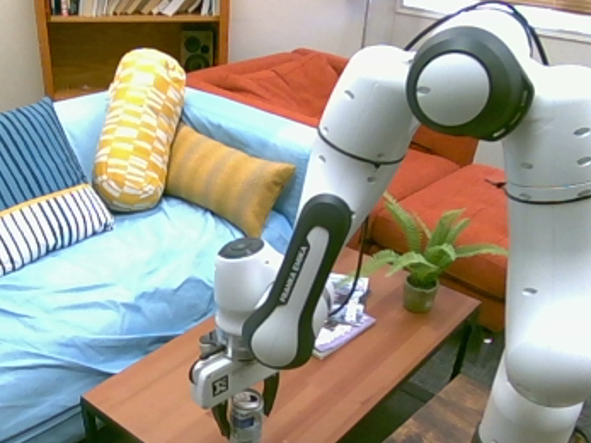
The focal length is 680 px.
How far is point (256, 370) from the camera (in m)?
1.091
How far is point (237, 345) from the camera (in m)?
1.021
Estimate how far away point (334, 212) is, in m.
0.799
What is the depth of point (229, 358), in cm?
104.4
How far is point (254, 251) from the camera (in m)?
0.952
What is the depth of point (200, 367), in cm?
103.0
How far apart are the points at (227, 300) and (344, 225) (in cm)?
24.0
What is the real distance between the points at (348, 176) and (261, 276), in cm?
21.8
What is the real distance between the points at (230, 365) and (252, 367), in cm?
5.0
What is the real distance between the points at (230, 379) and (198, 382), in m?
0.057
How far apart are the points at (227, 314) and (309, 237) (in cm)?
22.4
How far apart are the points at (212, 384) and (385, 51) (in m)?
0.530
